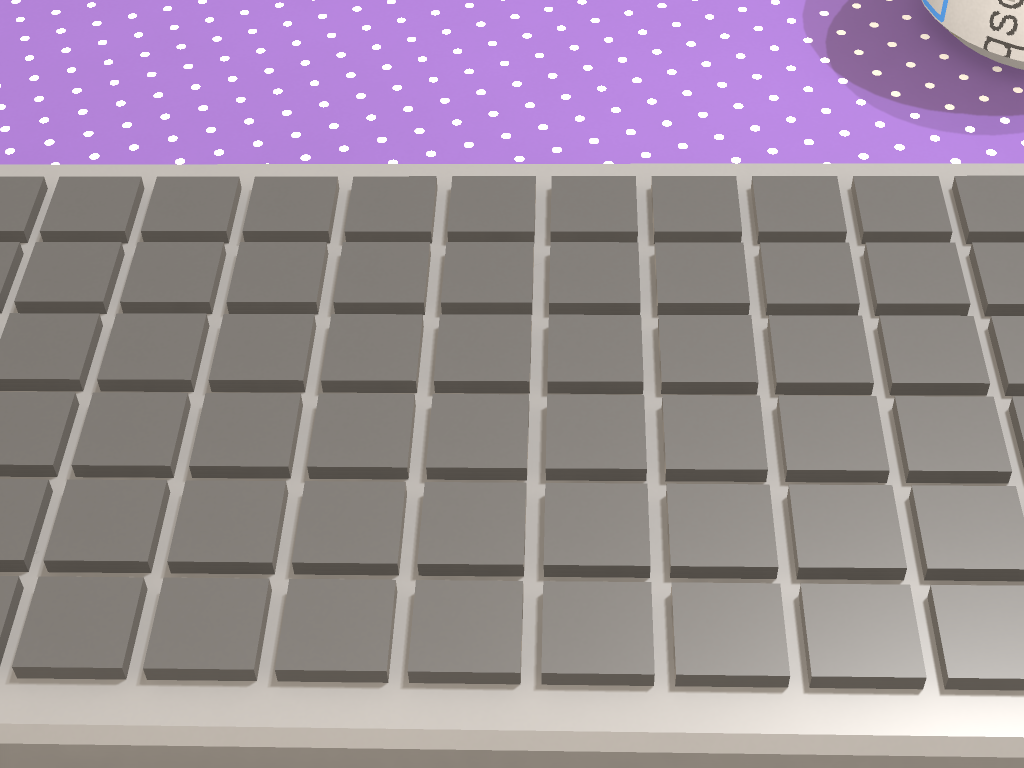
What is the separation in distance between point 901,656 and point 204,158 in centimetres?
18.5

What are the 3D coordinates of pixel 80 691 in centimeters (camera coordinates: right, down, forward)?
(-6.2, 4.4, 22.3)

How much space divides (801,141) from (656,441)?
10.4cm

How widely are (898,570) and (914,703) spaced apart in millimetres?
21

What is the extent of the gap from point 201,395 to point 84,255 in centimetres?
4.2

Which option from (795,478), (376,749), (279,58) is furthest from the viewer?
(279,58)

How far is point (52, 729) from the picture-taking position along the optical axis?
220 mm

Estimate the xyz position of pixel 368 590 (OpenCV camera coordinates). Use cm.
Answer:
(-2.1, 3.1, 23.1)

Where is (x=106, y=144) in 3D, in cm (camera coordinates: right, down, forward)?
(-8.7, -5.2, 33.5)

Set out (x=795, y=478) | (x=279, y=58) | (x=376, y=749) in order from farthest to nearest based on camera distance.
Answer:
(x=279, y=58) > (x=795, y=478) > (x=376, y=749)

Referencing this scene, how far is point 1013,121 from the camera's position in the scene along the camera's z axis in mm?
332

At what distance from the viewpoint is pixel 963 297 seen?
0.271 metres

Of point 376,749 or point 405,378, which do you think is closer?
point 376,749

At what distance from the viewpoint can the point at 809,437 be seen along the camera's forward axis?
9.81 inches

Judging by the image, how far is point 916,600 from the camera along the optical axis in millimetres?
231

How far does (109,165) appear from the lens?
0.307 m

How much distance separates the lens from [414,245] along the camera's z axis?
0.284m

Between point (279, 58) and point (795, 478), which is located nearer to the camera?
point (795, 478)

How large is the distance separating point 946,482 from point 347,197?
0.124 meters

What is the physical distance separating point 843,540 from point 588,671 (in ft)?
0.148

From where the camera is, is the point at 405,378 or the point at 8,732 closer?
the point at 8,732

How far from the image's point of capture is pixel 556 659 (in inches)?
8.72

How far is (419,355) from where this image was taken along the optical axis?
0.873 ft
